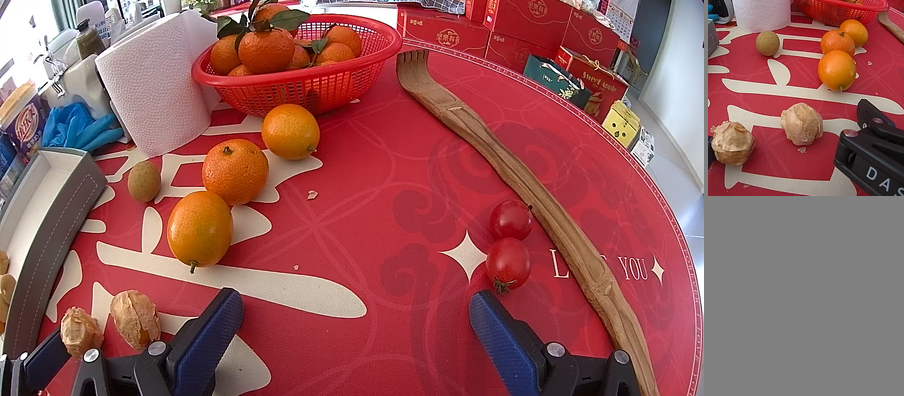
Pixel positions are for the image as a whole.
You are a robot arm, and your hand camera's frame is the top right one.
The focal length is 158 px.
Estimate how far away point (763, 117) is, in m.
0.13
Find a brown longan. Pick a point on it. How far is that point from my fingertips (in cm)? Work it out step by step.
Where the fingertips would meet: pixel (783, 133), depth ≈ 13.1 cm
Brown longan: pixel (767, 43), depth ≈ 15.3 cm
Ahead = object depth − fingertip depth = 15.3 − 13.1 = 2.2 cm
Right of the fingertips ≈ -1.5 cm
Down from the fingertips ≈ -8.4 cm
Straight-line distance = √(ahead² + right² + down²) = √(2.2² + (-1.5)² + (-8.4)²) = 8.8 cm
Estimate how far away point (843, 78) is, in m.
0.12
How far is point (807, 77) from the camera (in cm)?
15.2
